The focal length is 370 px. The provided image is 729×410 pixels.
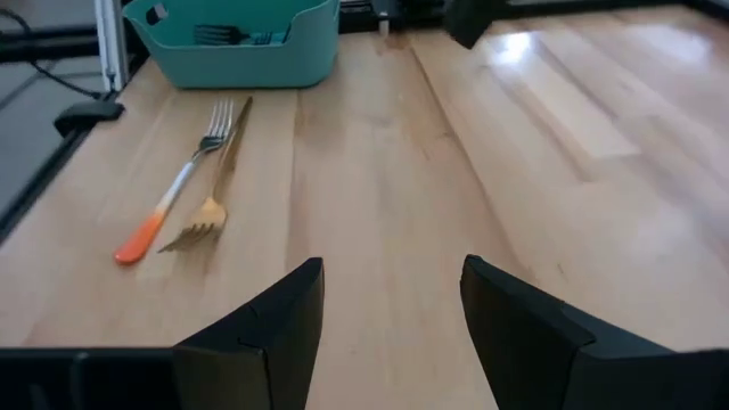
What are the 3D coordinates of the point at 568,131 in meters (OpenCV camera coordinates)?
(0.173, -0.064, 0.308)

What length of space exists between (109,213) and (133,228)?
30 mm

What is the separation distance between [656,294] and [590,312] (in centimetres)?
4.1

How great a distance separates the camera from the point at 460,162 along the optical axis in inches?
11.29

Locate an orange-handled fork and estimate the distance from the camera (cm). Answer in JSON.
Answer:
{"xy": [144, 235], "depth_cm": 24.5}

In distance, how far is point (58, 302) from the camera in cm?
21.3

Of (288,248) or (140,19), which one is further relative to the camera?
(140,19)

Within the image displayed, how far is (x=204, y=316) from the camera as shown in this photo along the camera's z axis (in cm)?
20.2

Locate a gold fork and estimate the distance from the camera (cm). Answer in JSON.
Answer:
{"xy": [222, 171], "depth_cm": 29.3}

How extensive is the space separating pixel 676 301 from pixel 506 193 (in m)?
0.110

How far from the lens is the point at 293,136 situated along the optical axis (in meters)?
0.324

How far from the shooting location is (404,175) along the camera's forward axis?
0.911 ft

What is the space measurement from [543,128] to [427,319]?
212mm

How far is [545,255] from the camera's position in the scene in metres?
0.220

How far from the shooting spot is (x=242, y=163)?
299 millimetres

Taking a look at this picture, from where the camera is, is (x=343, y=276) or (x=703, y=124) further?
(x=703, y=124)

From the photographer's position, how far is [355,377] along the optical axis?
175 millimetres

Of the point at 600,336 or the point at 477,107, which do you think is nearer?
the point at 600,336

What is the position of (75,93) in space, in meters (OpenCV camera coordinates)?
(-0.334, -0.132, 0.427)
